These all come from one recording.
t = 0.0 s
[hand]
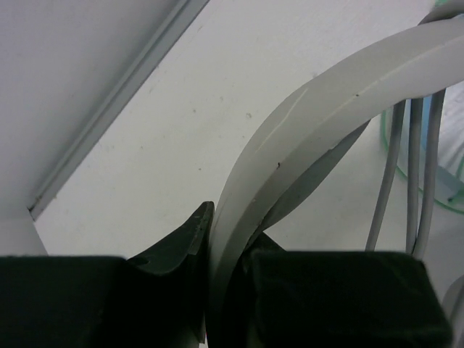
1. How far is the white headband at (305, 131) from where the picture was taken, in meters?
0.071 meters
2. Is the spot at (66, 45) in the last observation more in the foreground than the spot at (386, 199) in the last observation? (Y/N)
N
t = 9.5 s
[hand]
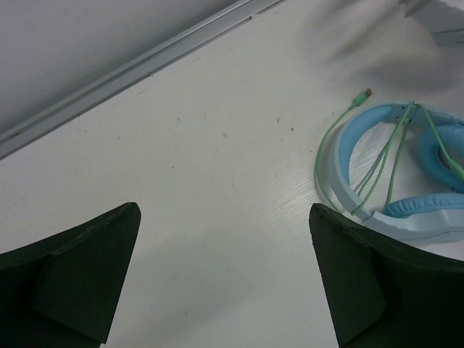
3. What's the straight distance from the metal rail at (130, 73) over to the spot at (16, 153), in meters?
0.242 meters
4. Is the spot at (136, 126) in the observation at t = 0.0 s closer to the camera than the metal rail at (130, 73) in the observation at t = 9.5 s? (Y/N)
Y
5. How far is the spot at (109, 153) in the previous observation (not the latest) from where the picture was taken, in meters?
0.459 meters
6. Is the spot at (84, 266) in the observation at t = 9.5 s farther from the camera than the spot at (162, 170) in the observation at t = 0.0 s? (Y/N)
N
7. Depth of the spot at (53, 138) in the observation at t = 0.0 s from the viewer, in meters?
0.511 meters
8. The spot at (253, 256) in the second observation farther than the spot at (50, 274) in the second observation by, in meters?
0.344 meters
